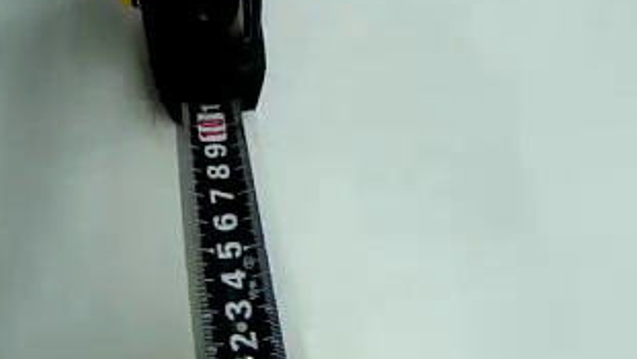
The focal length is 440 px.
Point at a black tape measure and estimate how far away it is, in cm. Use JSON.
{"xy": [228, 255], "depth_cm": 13.8}
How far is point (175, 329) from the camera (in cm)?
13.8
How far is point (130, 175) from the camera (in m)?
0.17
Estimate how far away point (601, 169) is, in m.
0.16
